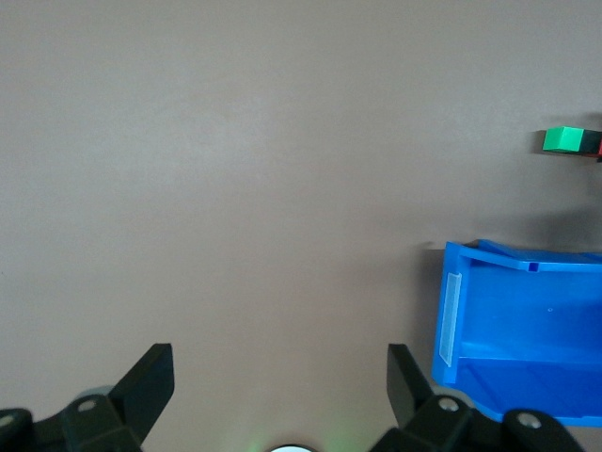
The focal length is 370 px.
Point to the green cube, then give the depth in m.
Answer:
(565, 139), 0.543 m

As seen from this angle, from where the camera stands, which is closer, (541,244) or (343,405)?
(541,244)

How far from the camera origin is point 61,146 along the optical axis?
620 millimetres

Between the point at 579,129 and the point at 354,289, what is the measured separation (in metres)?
0.43

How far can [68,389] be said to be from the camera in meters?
0.70

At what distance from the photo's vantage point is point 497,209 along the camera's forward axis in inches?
24.32

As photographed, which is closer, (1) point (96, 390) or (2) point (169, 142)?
(2) point (169, 142)

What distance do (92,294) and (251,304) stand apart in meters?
0.29

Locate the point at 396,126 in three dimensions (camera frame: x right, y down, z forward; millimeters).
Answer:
(153, -170, 600)

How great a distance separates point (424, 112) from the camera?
23.42 inches

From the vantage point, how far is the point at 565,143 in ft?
1.79

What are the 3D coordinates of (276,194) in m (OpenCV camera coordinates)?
(-0.047, -0.061, 0.624)

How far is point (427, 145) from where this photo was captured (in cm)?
60.4

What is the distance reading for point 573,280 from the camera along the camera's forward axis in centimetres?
63.2

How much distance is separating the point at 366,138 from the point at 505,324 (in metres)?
0.41

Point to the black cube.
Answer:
(591, 141)

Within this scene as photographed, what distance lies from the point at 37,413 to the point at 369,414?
64.7cm

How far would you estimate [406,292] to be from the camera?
647 mm
